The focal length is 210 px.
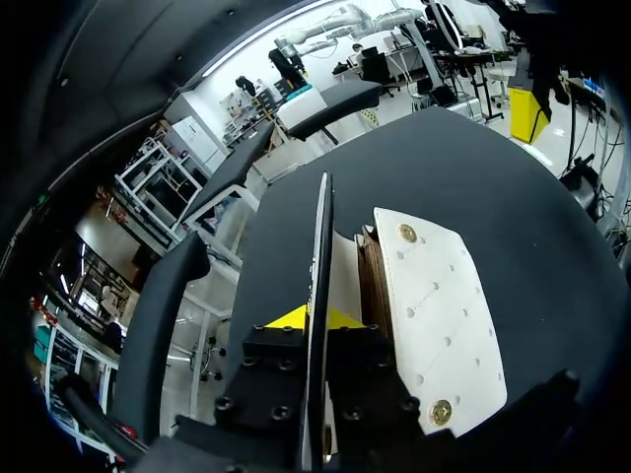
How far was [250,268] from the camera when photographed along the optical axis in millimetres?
464

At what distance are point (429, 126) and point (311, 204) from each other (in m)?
0.390

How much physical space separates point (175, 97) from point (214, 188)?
4.299m

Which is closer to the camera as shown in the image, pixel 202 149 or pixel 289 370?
pixel 289 370

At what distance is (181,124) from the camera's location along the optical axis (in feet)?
10.588

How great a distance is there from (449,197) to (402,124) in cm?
35.9

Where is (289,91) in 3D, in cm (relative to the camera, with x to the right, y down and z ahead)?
(-54.6, -298.5, 360.7)

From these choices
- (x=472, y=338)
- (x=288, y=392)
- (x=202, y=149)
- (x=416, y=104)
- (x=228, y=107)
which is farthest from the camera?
(x=228, y=107)

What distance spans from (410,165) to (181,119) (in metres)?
5.326

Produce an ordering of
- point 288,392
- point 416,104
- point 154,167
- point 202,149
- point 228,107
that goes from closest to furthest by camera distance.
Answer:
point 288,392, point 416,104, point 154,167, point 202,149, point 228,107

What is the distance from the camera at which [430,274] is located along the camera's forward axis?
0.143 m

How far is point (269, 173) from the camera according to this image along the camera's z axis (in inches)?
131.97

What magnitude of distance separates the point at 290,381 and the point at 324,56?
5128mm

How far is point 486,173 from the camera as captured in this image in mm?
268

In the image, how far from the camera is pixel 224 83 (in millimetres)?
3680

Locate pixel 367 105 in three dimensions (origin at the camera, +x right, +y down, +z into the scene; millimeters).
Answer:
(329, -813, 1119)

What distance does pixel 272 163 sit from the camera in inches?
145.57

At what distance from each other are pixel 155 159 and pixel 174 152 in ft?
1.527

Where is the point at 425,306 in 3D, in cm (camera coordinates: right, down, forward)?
(7.6, 5.1, 12.4)

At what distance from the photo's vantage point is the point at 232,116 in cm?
421.5

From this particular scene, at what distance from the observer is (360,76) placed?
10.741ft

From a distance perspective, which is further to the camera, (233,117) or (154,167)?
(233,117)

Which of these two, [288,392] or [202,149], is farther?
[202,149]
